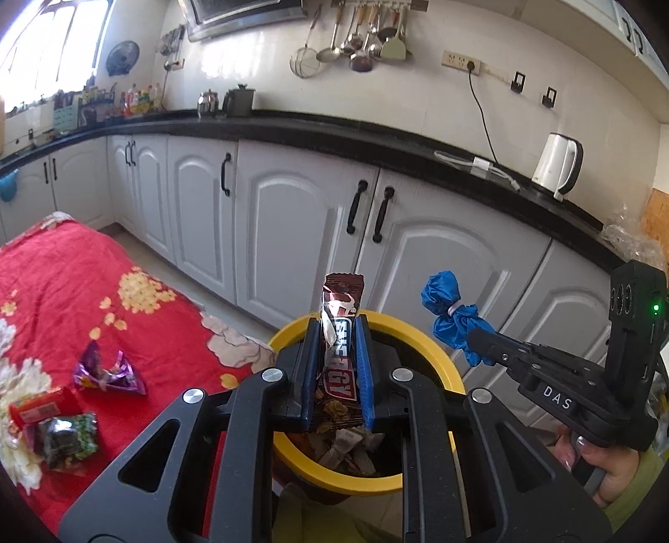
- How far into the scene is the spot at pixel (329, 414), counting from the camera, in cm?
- 9 cm.
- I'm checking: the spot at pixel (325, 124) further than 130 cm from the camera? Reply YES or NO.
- NO.
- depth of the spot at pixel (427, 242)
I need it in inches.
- 20 in.
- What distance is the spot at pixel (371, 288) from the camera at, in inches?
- 25 in.
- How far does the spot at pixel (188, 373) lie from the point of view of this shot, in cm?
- 19 cm.
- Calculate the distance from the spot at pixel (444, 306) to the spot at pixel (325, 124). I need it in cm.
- 99 cm.
